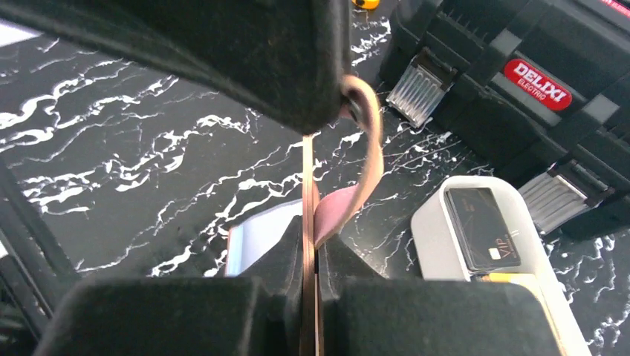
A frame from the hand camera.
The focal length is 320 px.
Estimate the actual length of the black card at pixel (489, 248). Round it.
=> roughly 9 cm
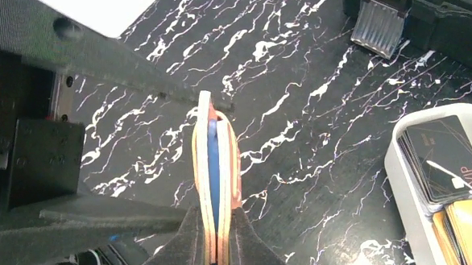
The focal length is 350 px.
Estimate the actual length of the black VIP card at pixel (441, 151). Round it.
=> roughly 9 cm
